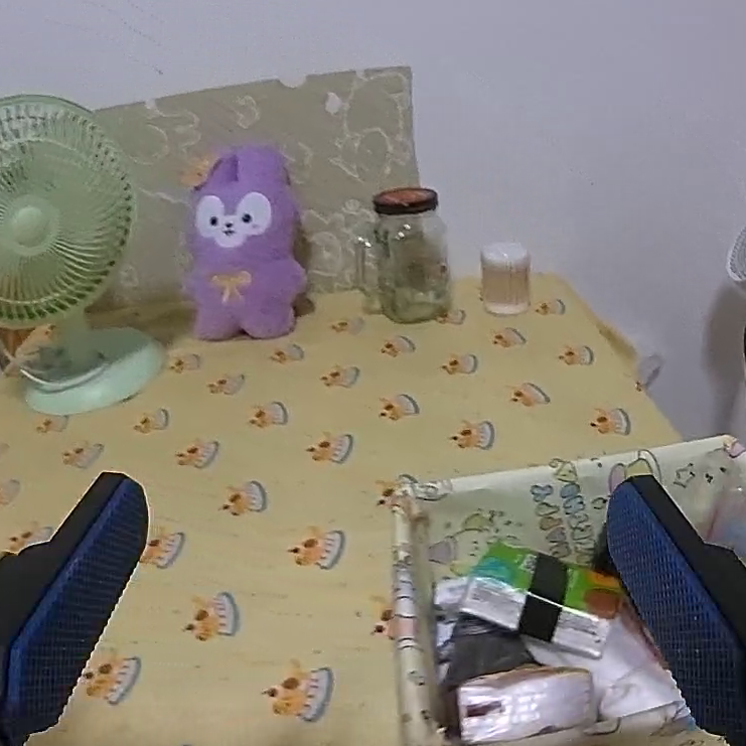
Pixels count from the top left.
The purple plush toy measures 0.118 m across.
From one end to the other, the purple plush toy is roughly 0.220 m.
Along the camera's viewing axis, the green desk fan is 0.458 m out.
